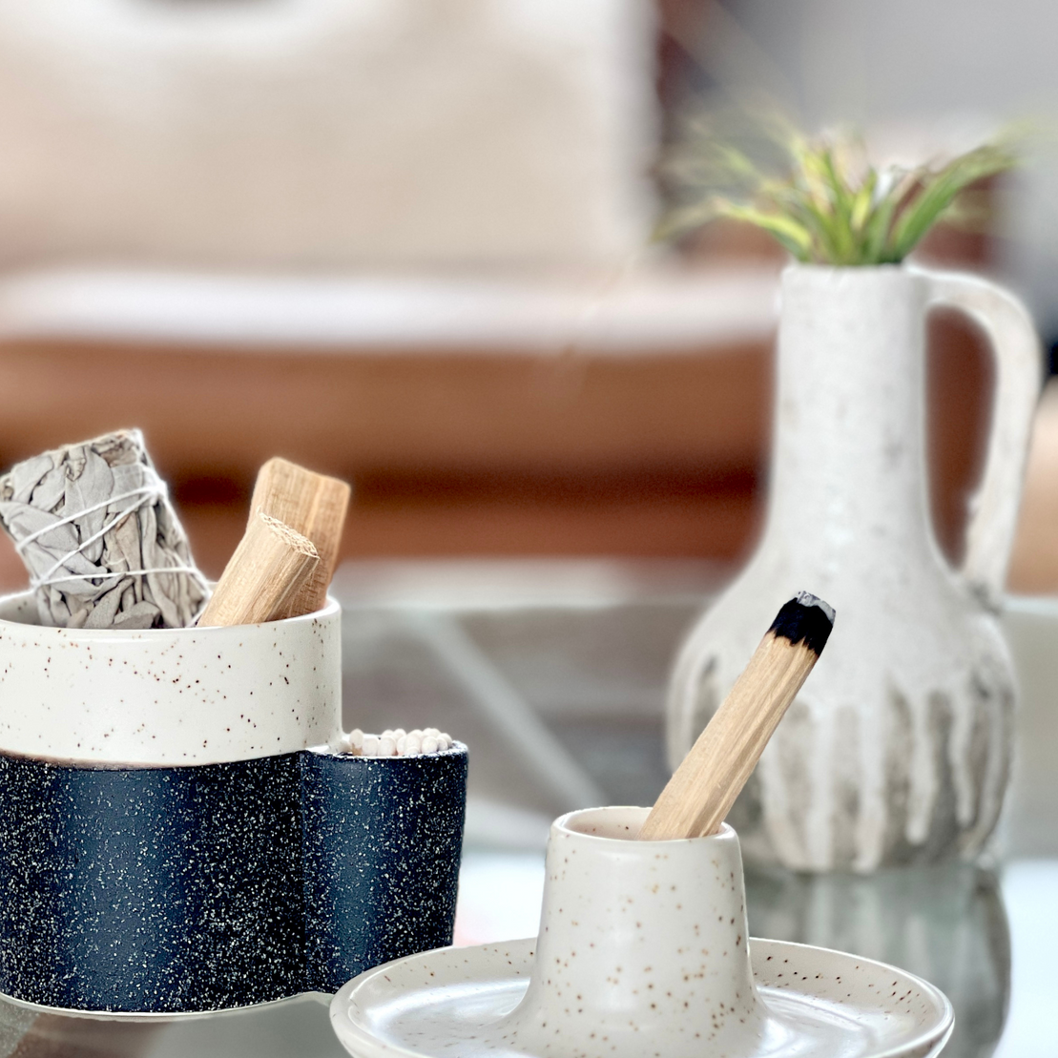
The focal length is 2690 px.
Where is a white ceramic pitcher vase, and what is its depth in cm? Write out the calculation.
Location: (883, 584)
Endpoints: (855, 867), (894, 266)
Size in pixels = sqrt((894 - 855)**2 + (867 - 266)**2) = 602 px
Physical size ~ 17.3 cm
Distance from the camera = focal length * physical size / size in pixels = 2690 * 17.3 / 602 = 77.3 cm
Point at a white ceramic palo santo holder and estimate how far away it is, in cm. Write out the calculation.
Location: (648, 981)
Endpoints: (345, 1039), (936, 990)
Size in pixels = sqrt((936 - 345)**2 + (1039 - 990)**2) = 593 px
Physical size ~ 12.7 cm
Distance from the camera = focal length * physical size / size in pixels = 2690 * 12.7 / 593 = 57.6 cm
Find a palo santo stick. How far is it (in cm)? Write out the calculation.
Location: (742, 725)
Endpoints: (669, 838), (820, 601)
Size in pixels = sqrt((820 - 669)**2 + (838 - 601)**2) = 281 px
Physical size ~ 6.1 cm
Distance from the camera = focal length * physical size / size in pixels = 2690 * 6.1 / 281 = 58.4 cm
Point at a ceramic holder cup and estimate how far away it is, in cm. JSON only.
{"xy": [194, 817], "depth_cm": 63.2}
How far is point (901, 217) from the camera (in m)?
0.778
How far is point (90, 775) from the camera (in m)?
0.630
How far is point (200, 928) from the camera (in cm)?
63.7
